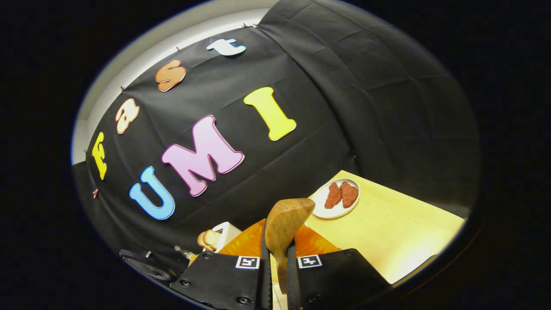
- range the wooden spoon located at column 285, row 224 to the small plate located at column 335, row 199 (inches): 17.7
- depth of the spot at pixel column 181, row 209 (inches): 22.1
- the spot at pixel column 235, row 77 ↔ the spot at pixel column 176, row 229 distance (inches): 42.0
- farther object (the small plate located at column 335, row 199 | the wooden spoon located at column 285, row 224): small plate
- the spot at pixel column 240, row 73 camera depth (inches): 24.5
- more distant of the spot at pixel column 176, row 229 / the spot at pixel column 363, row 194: spot at pixel column 176, row 229
